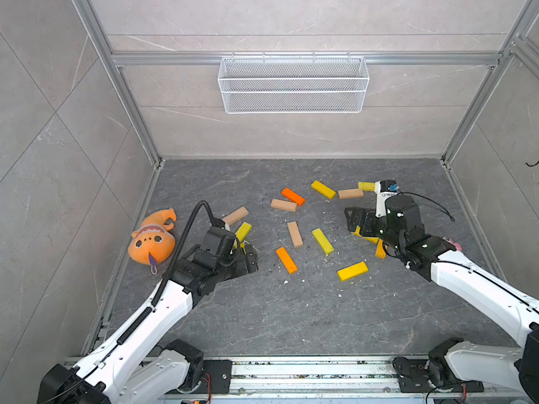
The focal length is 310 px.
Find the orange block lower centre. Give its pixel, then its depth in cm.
(289, 263), 93.7 cm
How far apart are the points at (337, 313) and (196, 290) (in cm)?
45.5
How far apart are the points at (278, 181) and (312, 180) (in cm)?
12.6
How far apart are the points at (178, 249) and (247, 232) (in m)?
0.447
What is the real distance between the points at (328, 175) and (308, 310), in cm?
51.5
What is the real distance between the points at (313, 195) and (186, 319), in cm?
56.6
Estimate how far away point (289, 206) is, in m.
1.080
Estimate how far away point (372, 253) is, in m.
0.966
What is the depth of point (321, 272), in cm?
93.0
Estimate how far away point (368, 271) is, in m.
0.924
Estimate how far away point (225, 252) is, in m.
0.638
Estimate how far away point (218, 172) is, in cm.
118.8
